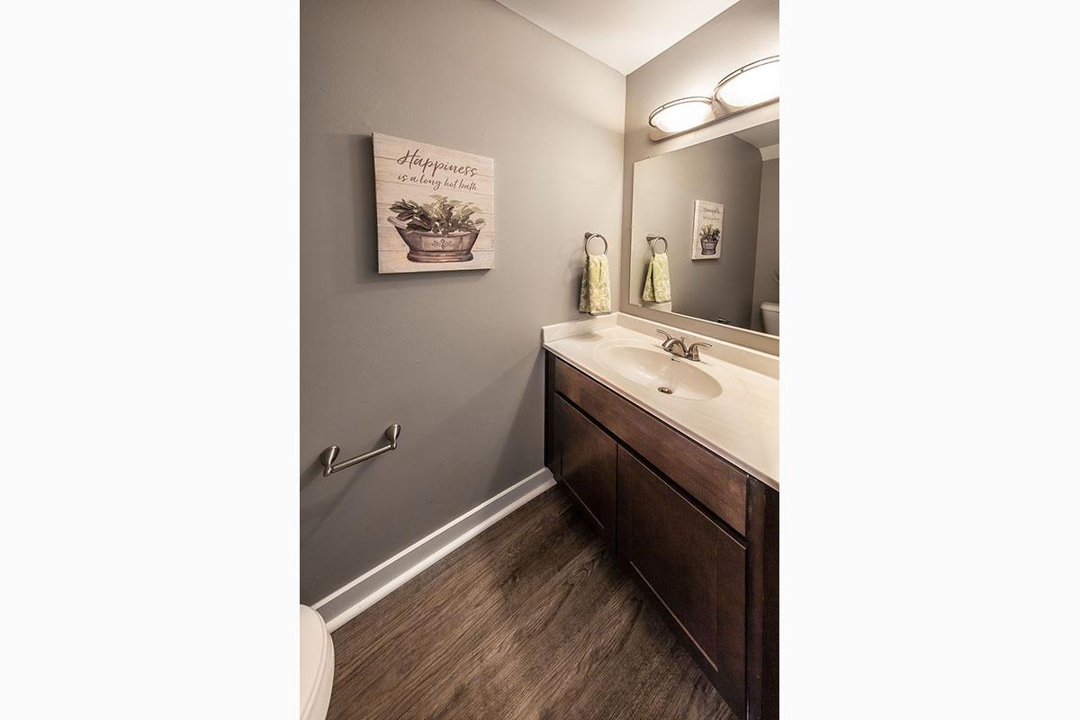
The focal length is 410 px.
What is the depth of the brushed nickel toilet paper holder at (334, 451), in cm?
118.2
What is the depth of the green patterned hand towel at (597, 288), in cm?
180.5
